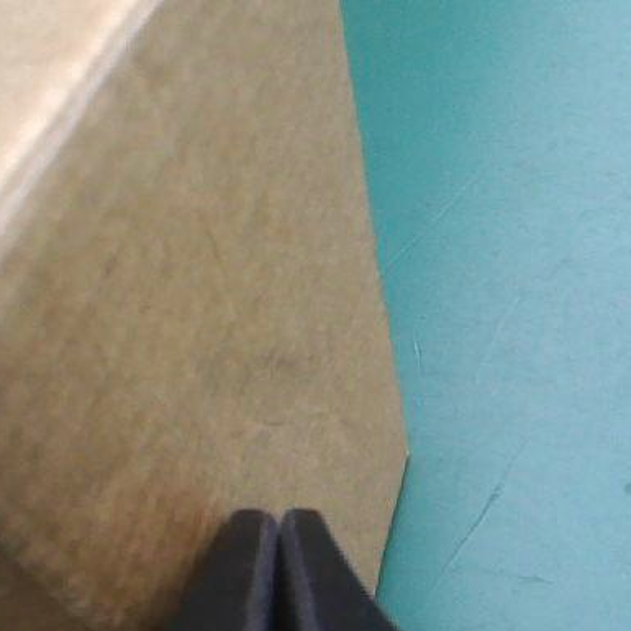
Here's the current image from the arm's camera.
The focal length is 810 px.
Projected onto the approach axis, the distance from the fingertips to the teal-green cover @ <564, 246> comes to 16cm.
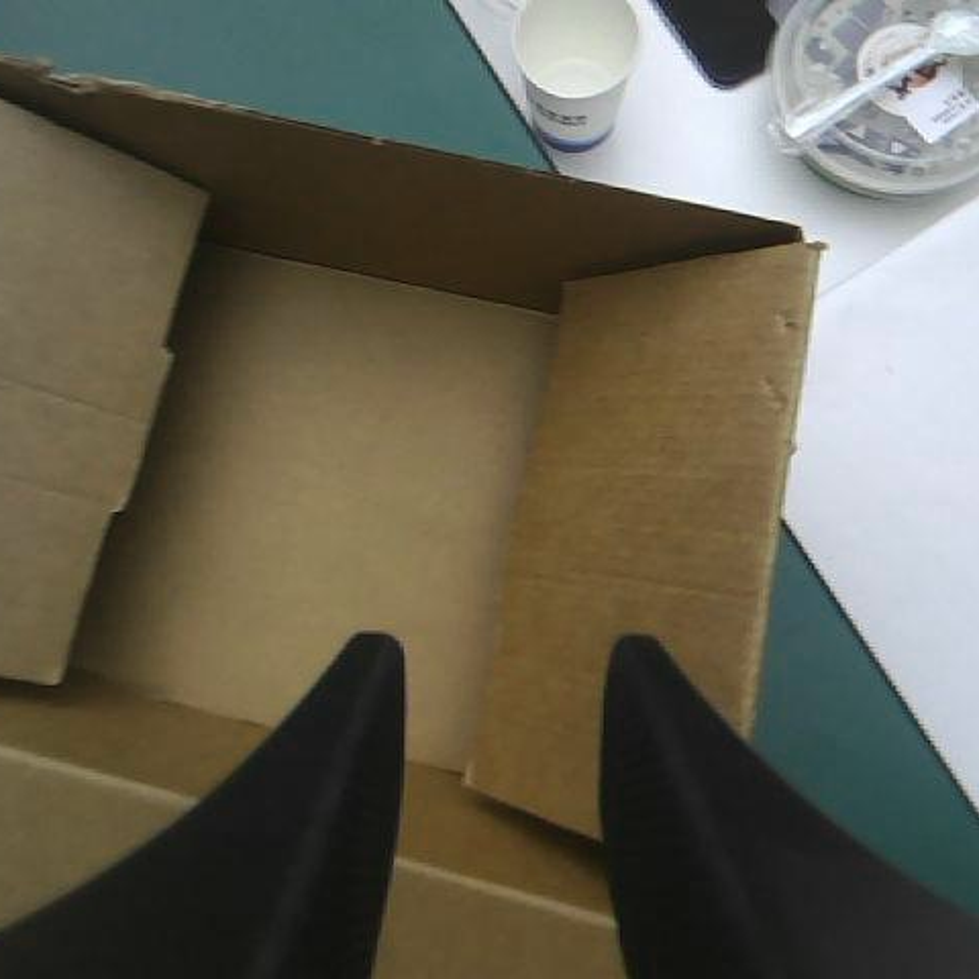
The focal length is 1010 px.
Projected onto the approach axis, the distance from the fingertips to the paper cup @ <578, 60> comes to 43cm.
